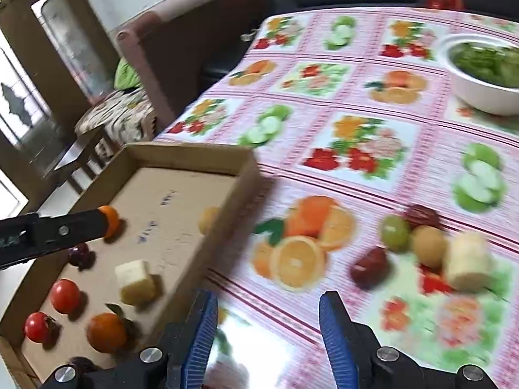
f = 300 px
Q: Turn the image a quarter turn anticlockwise: which of the orange at (x=297, y=264) or the brown round fruit at (x=105, y=332) is then nearer the left-hand edge?
A: the orange
Q: If the image is revealed gradually from the bottom up, which of the orange at (x=297, y=264) or the brown round fruit at (x=105, y=332) appears last?
A: the orange
Q: A person stands across from the camera looking straight at it. To that person, is the brown round fruit at (x=105, y=332) on the left or right side of the orange at (x=297, y=264)?
A: right
